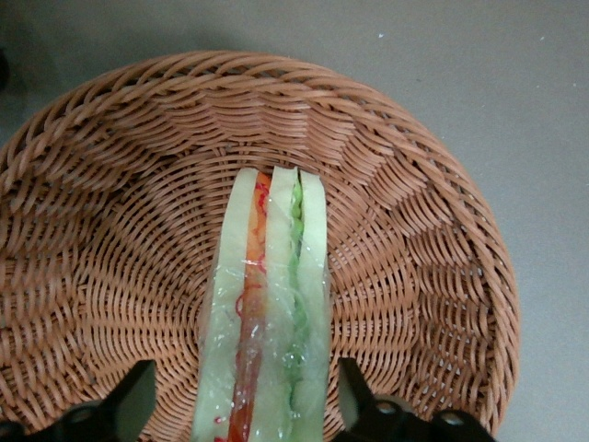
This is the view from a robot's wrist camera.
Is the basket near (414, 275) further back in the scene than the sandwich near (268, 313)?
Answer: yep
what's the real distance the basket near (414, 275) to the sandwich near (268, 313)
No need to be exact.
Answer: 11 centimetres
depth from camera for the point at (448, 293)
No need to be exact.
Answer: 20 centimetres
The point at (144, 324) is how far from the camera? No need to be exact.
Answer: 22 centimetres
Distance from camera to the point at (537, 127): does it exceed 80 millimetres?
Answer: yep
